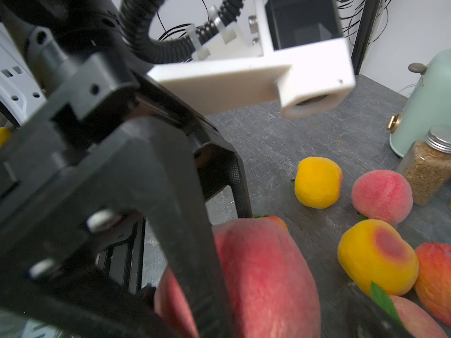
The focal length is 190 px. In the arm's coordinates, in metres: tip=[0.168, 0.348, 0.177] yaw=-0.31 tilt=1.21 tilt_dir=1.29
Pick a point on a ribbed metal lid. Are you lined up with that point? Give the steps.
Ribbed metal lid: at (445, 139)
Going straight down, the gripper lands at: (251, 274)
Error right in the picture ≈ 0.245 m
Error up in the picture ≈ 0.167 m
Picture right, in the arm's axes = (cos(yaw), sin(yaw)) = (cos(-0.31), sin(-0.31)) = (0.952, -0.305)
Picture up, in the arm's axes = (-sin(yaw), cos(yaw)) = (0.305, 0.952)
Move = error right · picture right + error up · picture up = 0.245 · (0.952, -0.305) + 0.167 · (0.305, 0.952) = (0.284, 0.084) m
Goal = tip + move = (0.168, 0.348) + (0.284, 0.084) = (0.452, 0.432) m
Length of the move = √(0.284² + 0.084²) = 0.296 m
Lined up (within 0.02 m)? 0.296 ≥ 0.02, so no
